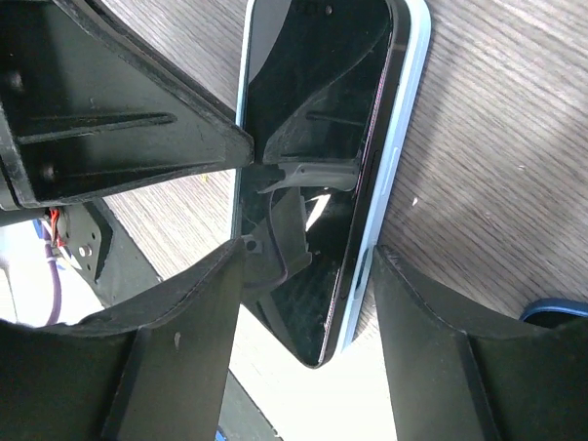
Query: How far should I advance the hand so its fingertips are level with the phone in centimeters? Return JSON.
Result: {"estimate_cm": 4.0}
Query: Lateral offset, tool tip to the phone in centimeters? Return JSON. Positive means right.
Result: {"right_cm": 1.0}
